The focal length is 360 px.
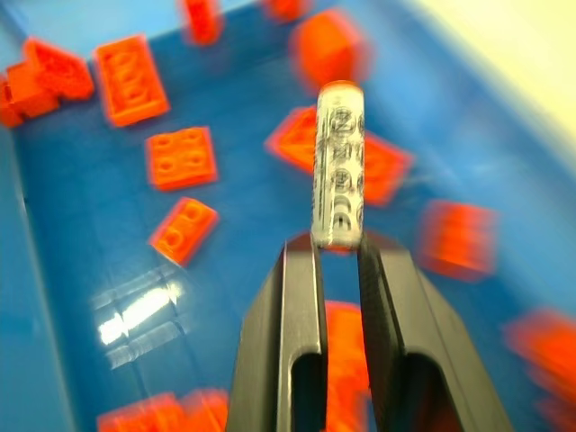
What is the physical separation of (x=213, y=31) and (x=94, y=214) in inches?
5.67

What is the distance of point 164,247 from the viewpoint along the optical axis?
17.9 cm

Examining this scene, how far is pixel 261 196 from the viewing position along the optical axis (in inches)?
7.38

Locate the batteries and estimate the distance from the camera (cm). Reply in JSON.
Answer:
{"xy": [337, 163], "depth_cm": 10.5}

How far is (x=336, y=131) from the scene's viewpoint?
107mm

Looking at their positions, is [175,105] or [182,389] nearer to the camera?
[182,389]

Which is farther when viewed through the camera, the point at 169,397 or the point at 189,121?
the point at 189,121

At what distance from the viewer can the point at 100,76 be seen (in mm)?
224

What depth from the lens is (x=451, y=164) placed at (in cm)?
18.2

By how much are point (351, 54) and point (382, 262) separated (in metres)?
0.157

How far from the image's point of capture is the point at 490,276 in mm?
162

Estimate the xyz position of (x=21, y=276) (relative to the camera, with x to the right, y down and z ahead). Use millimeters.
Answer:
(-129, 30, 172)

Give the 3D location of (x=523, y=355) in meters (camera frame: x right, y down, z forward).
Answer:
(0.101, 0.059, 0.148)

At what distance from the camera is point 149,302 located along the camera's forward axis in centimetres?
16.9

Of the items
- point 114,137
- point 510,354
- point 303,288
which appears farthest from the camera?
point 114,137

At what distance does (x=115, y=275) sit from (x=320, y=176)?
12.3 centimetres

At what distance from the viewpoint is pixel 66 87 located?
0.211m

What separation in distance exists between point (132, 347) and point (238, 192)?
0.296 ft
